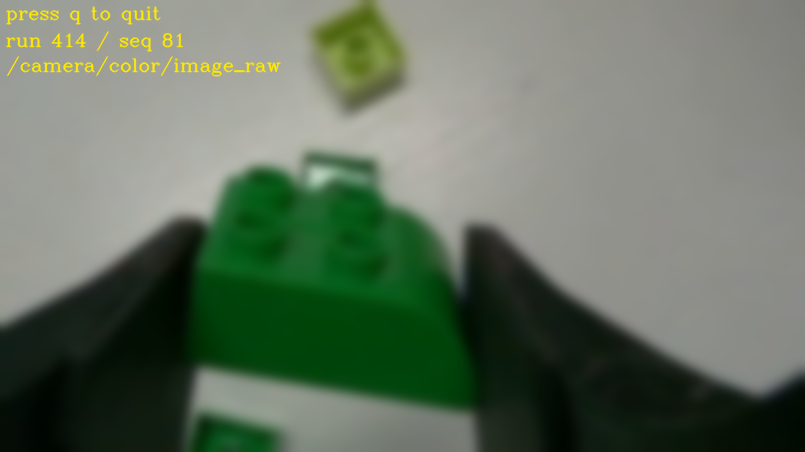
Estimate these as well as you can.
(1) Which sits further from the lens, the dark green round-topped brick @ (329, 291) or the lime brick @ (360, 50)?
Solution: lime brick
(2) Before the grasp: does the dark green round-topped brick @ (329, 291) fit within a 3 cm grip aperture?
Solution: no
